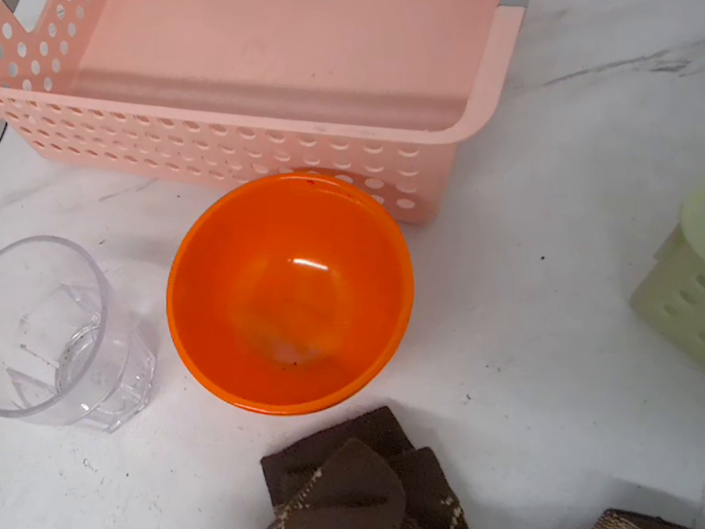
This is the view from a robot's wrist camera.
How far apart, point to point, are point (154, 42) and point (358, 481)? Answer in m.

0.318 m

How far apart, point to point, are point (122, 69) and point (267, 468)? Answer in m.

0.285 m

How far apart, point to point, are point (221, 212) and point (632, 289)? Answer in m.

0.193 m

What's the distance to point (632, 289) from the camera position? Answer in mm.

325 mm

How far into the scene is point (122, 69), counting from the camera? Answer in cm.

40.4 cm

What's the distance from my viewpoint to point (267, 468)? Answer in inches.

11.3 in

